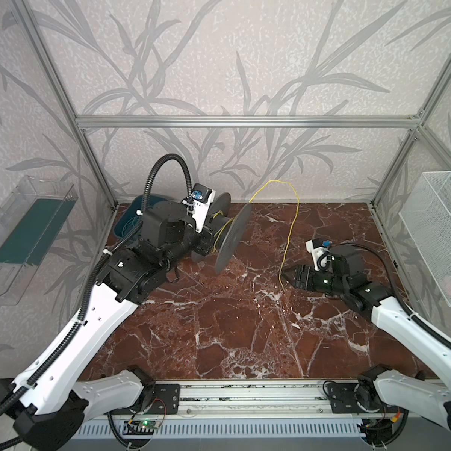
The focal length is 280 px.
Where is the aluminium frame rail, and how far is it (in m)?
(83, 123), 0.959 m
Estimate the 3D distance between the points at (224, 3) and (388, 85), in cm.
56.9
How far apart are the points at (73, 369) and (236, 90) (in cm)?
86.3
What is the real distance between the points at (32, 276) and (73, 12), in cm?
69.6
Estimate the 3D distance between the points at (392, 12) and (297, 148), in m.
0.468
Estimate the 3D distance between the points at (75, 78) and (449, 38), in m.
1.119
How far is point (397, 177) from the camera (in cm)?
113.4
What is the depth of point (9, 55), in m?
0.707
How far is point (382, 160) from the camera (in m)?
1.123
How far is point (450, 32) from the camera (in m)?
0.782
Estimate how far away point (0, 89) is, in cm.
68.5
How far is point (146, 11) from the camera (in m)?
0.746
